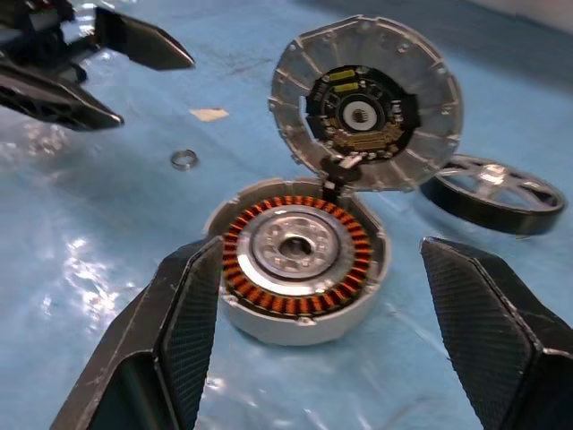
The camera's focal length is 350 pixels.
Tell me the distance between the spot at [149, 405] and the spot at [124, 331]. [centimeters]
~1.3 cm
Work out how far the spot at [271, 348] is from the camera's viewpoint. [centimeters]
~17.1 cm
From the camera's point of view, how much farther is the spot at [38, 177] than the spot at [149, 405]? [centimeters]
~19.7 cm
Could you estimate how far the spot at [157, 316] is from the camera? [centimeters]
~6.5 cm
